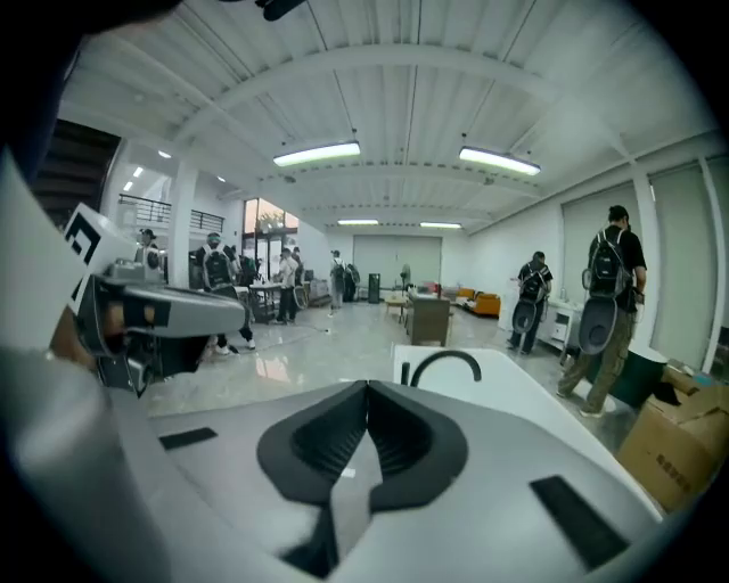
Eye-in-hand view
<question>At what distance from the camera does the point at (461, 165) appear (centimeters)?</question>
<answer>About 226.9 cm.</answer>
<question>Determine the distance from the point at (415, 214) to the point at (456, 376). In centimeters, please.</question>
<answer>About 453.0 cm.</answer>
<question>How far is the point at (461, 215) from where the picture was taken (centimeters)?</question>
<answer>About 418.5 cm.</answer>
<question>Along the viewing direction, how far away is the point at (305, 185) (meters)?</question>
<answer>About 3.185 m.</answer>
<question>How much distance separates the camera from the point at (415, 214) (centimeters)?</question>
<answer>About 444.9 cm.</answer>
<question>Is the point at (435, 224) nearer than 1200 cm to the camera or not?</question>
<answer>Yes.</answer>
